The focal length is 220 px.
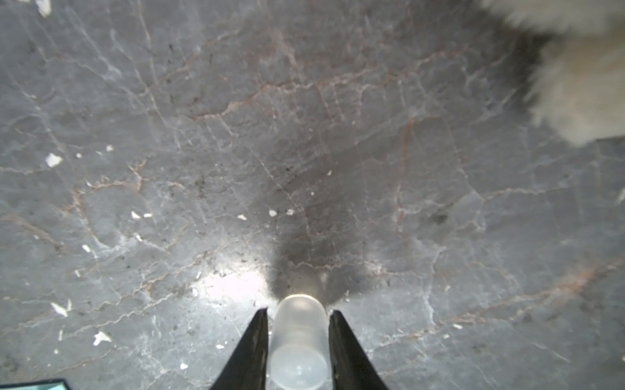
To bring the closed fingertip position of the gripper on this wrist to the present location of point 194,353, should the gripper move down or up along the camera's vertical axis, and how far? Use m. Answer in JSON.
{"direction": "down", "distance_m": 0.030}

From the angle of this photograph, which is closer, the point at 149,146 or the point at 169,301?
the point at 149,146

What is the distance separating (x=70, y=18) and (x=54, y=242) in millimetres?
90

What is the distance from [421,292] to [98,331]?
0.167m

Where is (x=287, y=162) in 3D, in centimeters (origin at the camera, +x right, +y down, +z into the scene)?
(-0.5, -1.2, 8.7)

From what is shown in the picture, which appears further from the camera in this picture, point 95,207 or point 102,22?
point 95,207

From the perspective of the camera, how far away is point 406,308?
0.104 metres

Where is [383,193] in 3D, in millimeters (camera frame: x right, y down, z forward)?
(34, 0, 88)

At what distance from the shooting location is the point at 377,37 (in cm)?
7.3

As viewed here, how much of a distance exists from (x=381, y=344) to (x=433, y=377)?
0.116 ft

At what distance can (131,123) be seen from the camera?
0.085 m

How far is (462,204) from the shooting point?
8.8cm

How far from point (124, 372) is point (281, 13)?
0.186m

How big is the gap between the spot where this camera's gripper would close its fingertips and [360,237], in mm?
43

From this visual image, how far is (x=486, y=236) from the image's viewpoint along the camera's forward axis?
0.091m

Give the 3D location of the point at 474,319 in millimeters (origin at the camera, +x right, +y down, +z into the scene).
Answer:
(84, 55, 104)

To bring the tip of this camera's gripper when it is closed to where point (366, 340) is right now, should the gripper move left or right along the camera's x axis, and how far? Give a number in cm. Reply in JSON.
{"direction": "right", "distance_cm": 3.5}

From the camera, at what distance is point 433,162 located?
0.276 ft

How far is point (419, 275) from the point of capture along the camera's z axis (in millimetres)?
98

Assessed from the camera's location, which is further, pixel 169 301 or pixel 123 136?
pixel 169 301

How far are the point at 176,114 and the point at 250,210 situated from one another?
0.146 ft

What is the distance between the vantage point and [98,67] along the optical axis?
0.080m

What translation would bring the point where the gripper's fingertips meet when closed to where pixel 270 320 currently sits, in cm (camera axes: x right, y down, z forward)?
(-1.3, 0.8, 1.4)

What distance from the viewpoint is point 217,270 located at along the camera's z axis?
0.102 m

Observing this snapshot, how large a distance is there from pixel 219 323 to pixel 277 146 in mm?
89
